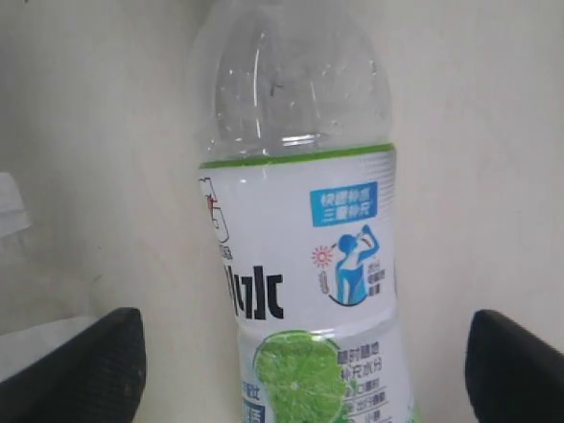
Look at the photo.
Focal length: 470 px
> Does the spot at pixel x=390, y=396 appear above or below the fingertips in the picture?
below
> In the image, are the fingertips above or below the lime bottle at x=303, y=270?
below
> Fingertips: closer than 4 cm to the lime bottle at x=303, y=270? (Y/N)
Y
